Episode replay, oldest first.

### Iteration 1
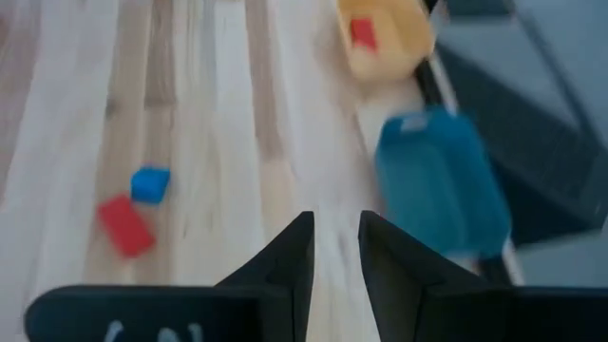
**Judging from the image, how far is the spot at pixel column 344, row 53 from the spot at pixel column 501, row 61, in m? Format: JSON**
{"value_m": 1.682}

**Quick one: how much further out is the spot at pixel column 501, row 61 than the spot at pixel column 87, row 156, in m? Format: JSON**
{"value_m": 1.361}

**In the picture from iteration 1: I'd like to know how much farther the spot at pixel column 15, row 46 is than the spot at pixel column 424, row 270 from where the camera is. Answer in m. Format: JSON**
{"value_m": 0.327}


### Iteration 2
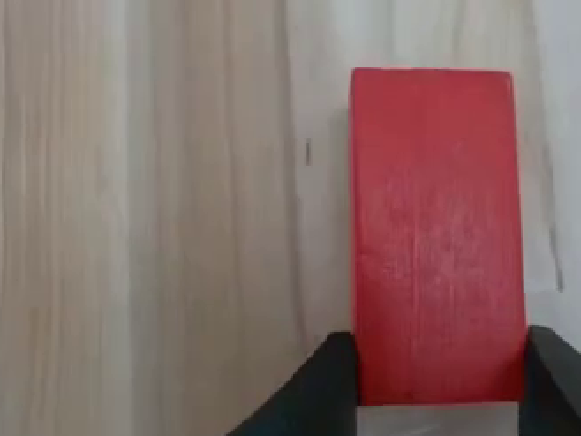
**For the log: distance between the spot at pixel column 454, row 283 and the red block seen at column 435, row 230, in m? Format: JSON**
{"value_m": 0.010}

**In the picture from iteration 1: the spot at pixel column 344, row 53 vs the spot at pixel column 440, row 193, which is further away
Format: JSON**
{"value": "spot at pixel column 344, row 53"}


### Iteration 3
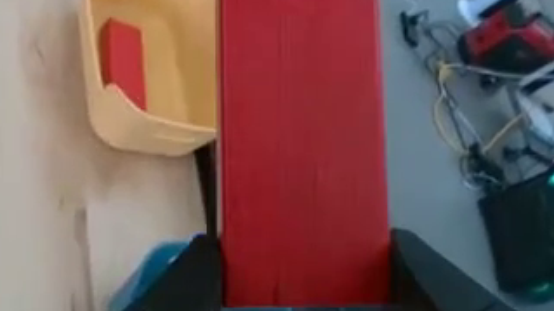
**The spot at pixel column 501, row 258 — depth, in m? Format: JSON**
{"value_m": 2.667}


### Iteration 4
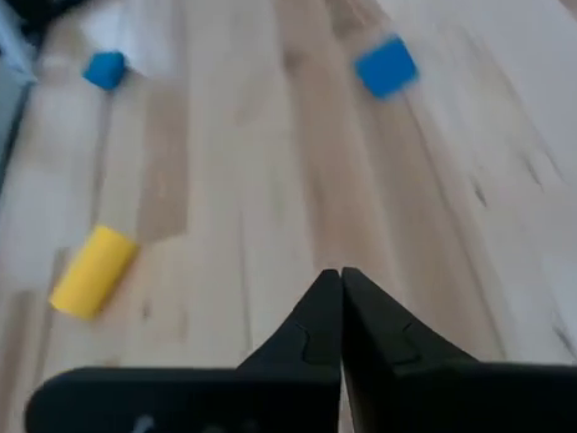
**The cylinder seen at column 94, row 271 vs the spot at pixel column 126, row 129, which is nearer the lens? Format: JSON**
{"value": "cylinder seen at column 94, row 271"}


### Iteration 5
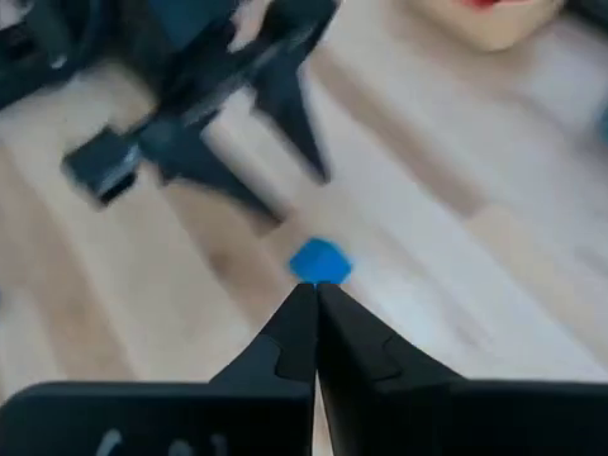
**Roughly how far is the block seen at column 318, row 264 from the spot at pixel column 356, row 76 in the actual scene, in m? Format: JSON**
{"value_m": 0.180}

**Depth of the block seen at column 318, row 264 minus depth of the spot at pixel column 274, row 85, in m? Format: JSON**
{"value_m": 0.064}

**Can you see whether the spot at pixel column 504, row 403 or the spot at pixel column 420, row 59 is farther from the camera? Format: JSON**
{"value": "spot at pixel column 420, row 59"}

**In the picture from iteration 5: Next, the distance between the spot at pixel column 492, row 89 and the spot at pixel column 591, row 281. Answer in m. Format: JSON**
{"value_m": 0.170}


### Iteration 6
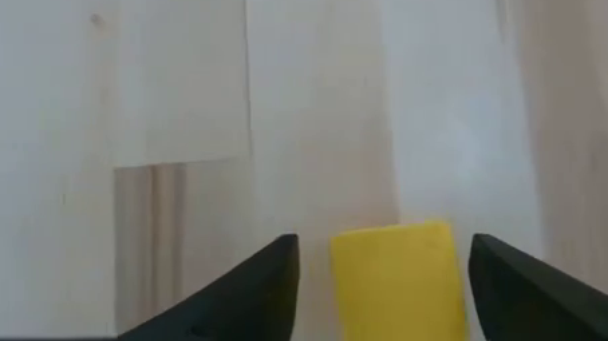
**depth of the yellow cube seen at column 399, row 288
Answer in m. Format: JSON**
{"value_m": 0.103}

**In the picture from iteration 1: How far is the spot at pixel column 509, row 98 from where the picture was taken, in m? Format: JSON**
{"value_m": 0.795}

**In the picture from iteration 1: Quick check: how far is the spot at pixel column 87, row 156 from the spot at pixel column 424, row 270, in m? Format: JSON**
{"value_m": 0.390}

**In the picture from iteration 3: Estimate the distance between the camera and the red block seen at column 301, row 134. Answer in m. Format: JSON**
{"value_m": 0.105}

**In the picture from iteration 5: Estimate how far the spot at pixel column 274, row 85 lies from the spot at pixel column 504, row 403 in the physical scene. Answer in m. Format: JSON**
{"value_m": 0.227}

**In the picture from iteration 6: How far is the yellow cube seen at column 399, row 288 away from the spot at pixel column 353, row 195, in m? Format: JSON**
{"value_m": 0.040}

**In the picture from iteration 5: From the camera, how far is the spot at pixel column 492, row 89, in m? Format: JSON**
{"value_m": 0.355}

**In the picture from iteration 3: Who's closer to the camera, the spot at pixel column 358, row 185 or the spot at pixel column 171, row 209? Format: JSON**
{"value": "spot at pixel column 358, row 185"}

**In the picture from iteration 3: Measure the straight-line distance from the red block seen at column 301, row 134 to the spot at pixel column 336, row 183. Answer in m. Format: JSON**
{"value_m": 0.011}

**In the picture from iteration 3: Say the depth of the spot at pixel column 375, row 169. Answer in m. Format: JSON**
{"value_m": 0.106}

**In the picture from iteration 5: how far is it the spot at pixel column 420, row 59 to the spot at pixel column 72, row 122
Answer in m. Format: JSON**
{"value_m": 0.329}

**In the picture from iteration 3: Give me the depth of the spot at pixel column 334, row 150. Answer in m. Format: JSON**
{"value_m": 0.106}

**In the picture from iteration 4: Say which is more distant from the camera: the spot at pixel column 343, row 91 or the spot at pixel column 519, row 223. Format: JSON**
{"value": "spot at pixel column 343, row 91"}

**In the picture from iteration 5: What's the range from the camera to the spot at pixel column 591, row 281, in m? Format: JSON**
{"value_m": 0.288}

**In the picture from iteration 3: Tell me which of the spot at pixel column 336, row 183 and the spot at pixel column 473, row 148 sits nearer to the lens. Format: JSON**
{"value": "spot at pixel column 336, row 183"}

